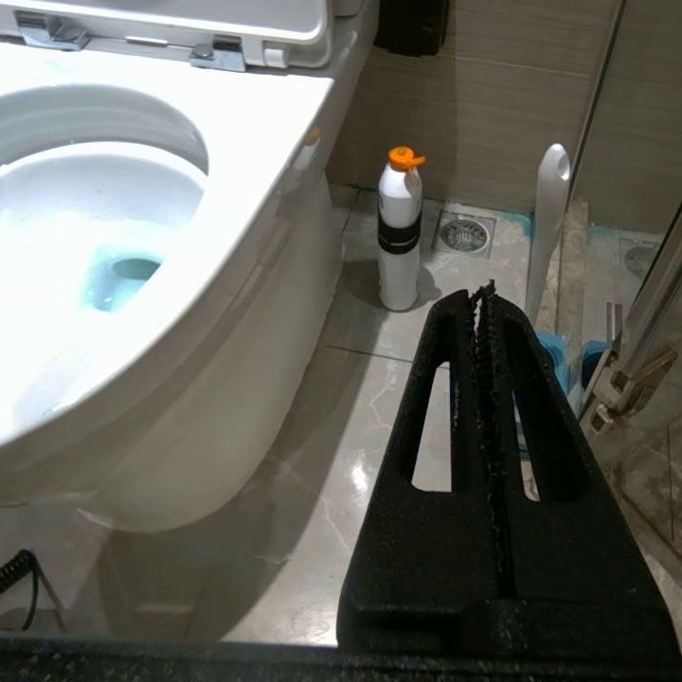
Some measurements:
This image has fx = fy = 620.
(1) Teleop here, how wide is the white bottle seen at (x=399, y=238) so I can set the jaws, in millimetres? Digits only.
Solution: 60
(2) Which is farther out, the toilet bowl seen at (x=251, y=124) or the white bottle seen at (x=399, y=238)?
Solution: white bottle
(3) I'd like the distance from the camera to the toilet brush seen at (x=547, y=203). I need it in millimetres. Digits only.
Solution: 522
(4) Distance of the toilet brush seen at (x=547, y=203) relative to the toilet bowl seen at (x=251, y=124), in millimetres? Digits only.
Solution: 274
